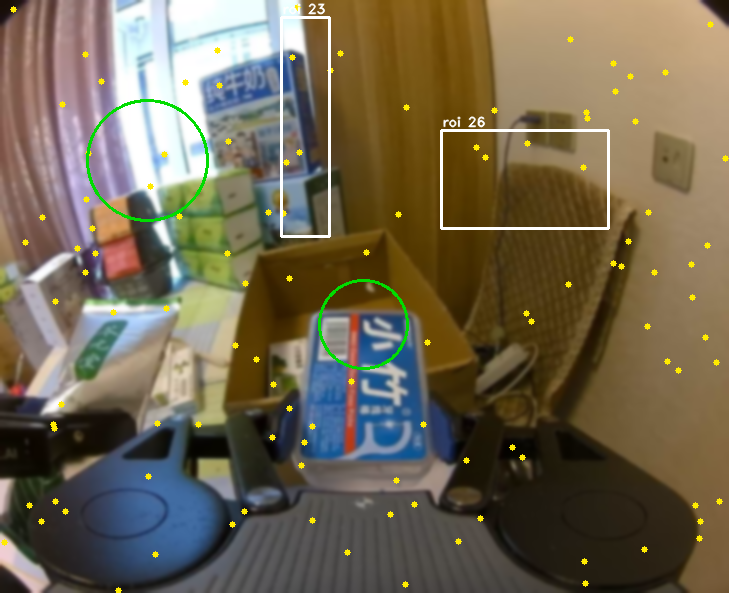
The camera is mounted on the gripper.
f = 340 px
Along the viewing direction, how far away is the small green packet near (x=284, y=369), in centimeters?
43.1 cm

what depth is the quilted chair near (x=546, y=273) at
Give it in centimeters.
68.8 cm

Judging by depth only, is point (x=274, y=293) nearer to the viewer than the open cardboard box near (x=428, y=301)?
No

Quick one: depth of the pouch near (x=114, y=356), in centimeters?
14.6 cm

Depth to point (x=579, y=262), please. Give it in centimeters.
57.8 cm

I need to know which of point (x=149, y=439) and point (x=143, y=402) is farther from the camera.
Point (x=143, y=402)

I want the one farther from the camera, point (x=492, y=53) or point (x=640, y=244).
Point (x=492, y=53)

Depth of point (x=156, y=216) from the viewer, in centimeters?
66.7 cm

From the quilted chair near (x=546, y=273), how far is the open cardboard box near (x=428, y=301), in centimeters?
47.1 cm

